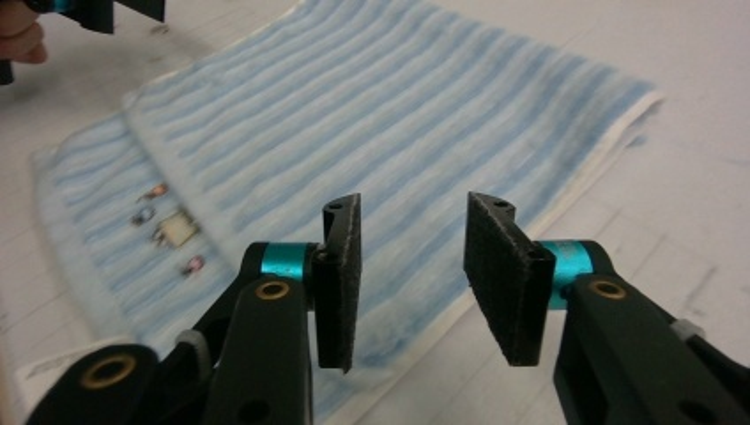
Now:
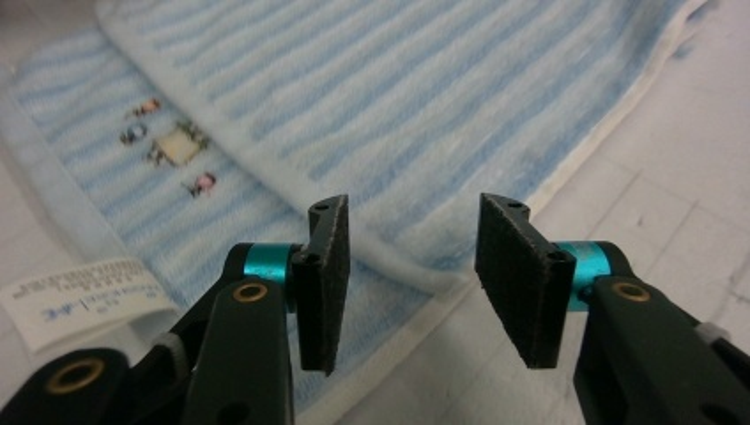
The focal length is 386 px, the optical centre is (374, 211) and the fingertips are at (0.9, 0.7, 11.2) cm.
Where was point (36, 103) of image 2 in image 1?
[68, 184]
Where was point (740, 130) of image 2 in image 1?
[704, 177]
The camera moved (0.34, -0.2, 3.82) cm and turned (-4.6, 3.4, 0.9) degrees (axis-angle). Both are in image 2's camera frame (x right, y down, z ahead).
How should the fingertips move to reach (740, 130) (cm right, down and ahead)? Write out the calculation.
Same point in image 1: (704, 177)
Lens distortion: small
With the camera's turn undone = (704, 177) rotated by (4.6, -3.4, -0.9) degrees = (669, 143)
Parallax in x = 669 - 740 = -71 px
Pixels from centre = 669 - 374 = 295 px
Depth = (focal length * move right - pixels from centre * move ahead) / parallax = (386 * 0.34 - 295 * 3.82) / (-71) = (131.24 - 1126.9) / (-71) = -995.66 / (-71) = 14.0 cm
Right of the camera = (x - centre x) * depth / focal length = (740 - 374) * 14.0 / 386 = 13.3 cm
Down from the camera = (y - centre y) * depth / focal length = (130 - 211) * 14.0 / 386 = -2.9 cm
From the fingertips = (right, down, depth) - fingertips = (13.3, -2.9, 14.0) - (0.9, 0.7, 11.2) = (12.4, -3.6, 2.8) cm
Between the fingers? no
